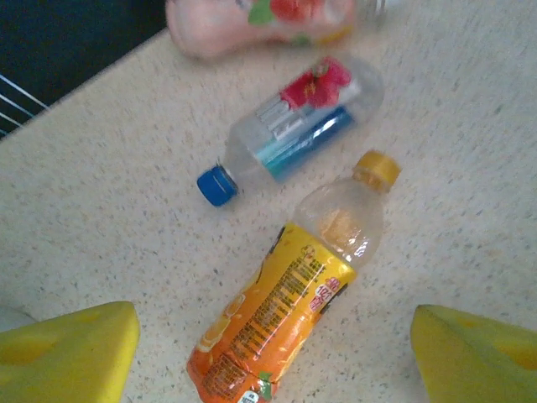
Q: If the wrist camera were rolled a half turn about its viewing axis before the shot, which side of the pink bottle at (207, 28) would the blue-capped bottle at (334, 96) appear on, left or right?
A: left
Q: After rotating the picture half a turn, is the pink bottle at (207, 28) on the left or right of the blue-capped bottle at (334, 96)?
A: right
